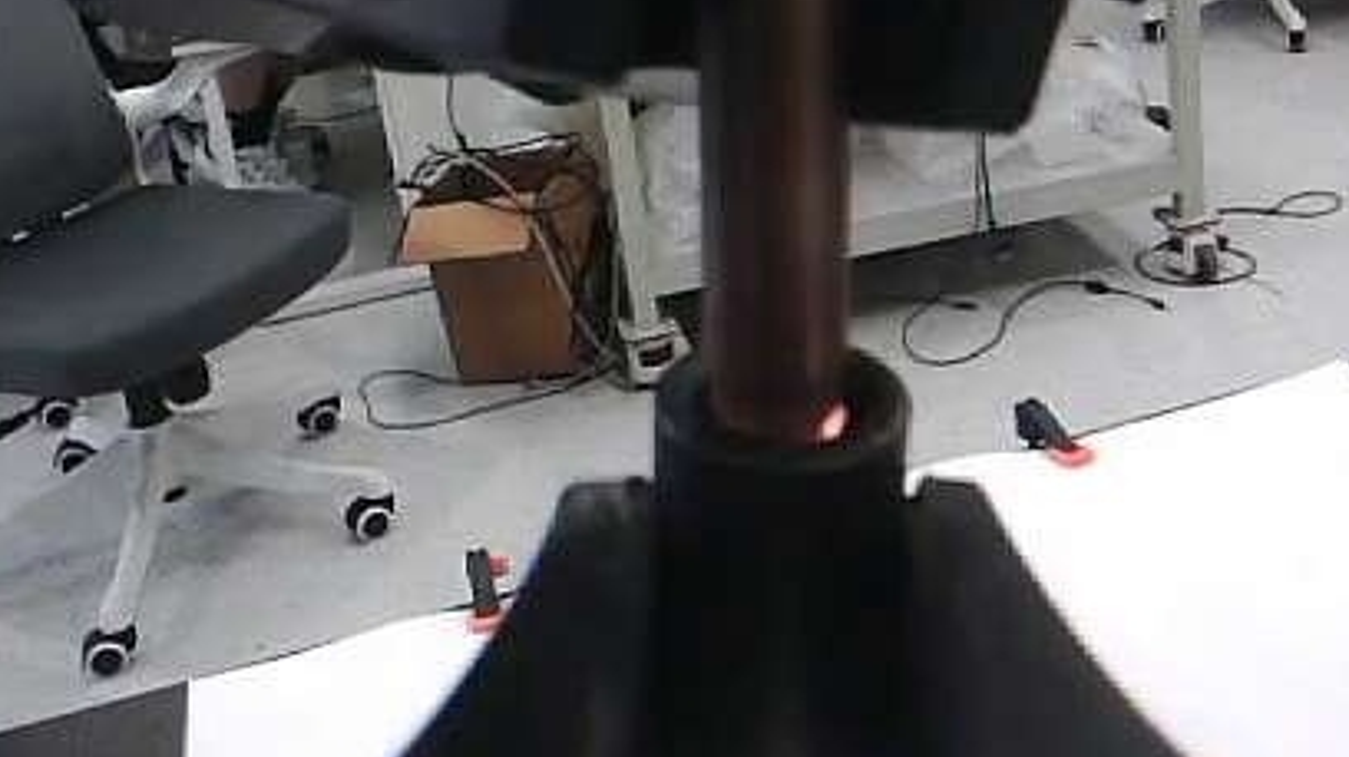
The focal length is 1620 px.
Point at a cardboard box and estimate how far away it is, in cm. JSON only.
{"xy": [507, 223], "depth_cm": 243.5}
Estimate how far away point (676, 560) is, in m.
0.11
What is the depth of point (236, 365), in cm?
269.7
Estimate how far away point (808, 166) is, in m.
0.10
